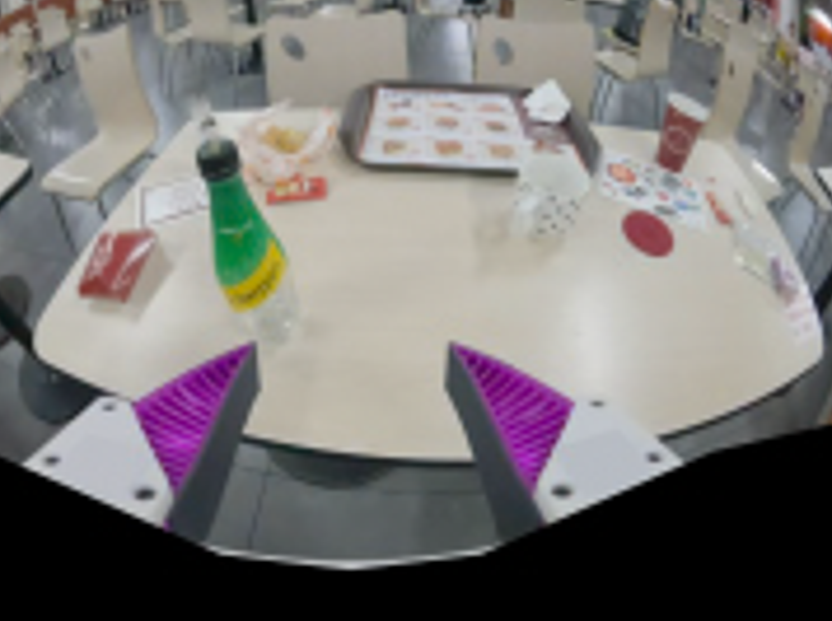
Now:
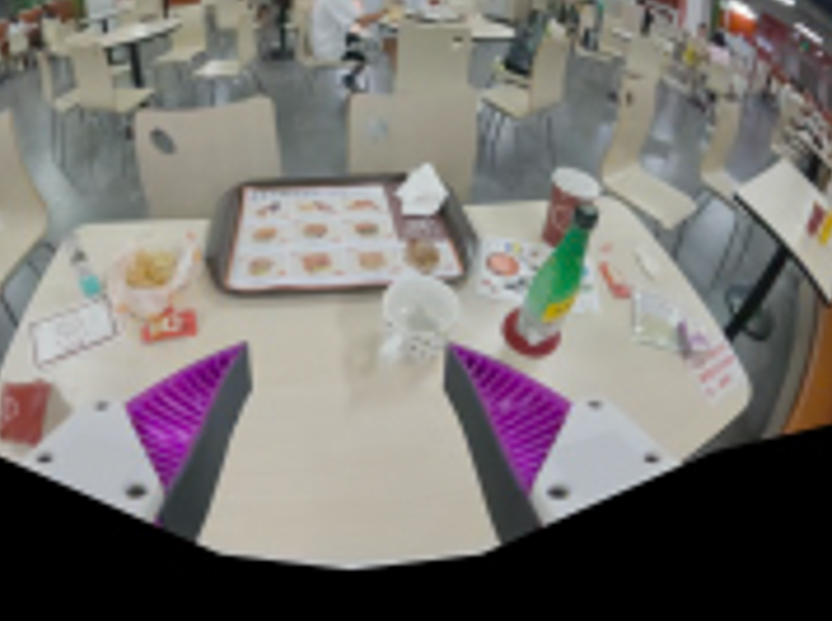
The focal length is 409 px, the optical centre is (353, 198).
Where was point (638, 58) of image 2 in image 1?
[736, 44]
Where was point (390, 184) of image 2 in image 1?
[516, 96]
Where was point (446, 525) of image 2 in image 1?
hidden
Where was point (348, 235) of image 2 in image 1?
[478, 130]
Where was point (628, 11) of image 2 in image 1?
[728, 0]
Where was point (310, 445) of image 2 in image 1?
[437, 304]
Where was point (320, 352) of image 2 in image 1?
[451, 221]
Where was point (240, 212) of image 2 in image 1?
[372, 104]
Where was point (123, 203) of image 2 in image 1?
hidden
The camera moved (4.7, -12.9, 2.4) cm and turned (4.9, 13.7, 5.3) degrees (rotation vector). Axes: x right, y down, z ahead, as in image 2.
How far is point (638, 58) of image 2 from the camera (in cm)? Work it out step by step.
Same point in image 1: (736, 44)
Lens distortion: too large to triangulate
Estimated depth ≈ 272.3 cm
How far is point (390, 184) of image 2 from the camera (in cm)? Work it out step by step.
Same point in image 1: (516, 96)
Lens distortion: too large to triangulate
Estimated depth ≈ 80.5 cm
